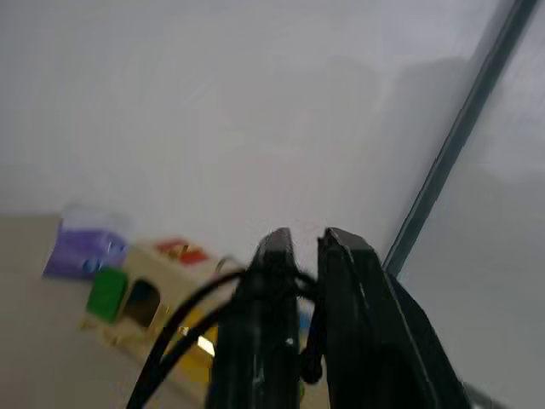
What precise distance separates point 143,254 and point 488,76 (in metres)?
0.636

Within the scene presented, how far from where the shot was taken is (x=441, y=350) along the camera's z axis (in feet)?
0.206

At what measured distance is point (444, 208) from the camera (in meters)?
0.614

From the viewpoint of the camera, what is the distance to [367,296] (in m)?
0.066

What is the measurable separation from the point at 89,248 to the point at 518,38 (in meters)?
0.781

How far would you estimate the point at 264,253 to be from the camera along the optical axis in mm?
84

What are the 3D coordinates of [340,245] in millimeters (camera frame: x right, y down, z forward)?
(17, 10, 79)

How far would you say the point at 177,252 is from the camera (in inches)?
17.71

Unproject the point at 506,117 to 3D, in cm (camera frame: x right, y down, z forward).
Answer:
(41.5, -15.2, 58.0)

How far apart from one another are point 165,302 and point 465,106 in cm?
60.2

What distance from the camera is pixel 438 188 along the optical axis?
0.626 metres

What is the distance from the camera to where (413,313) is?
0.219ft

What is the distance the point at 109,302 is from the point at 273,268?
408 millimetres

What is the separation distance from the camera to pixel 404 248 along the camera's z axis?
2.175ft

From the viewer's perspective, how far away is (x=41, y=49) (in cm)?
81.0

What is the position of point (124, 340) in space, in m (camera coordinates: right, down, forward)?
(-0.177, 0.167, 0.410)

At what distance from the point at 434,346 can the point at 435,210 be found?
620 millimetres
